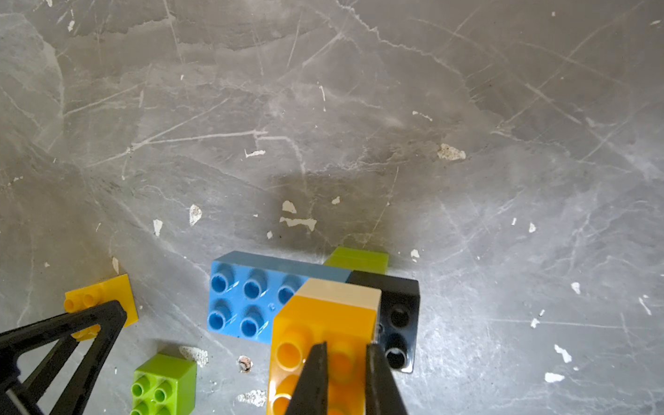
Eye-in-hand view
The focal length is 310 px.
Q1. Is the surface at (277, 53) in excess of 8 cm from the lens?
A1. Yes

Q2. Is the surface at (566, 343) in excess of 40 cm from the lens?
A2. No

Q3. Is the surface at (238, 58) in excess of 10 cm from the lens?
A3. Yes

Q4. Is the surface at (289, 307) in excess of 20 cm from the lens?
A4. No

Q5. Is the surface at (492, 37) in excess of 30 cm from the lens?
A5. No

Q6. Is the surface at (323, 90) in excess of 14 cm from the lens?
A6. Yes

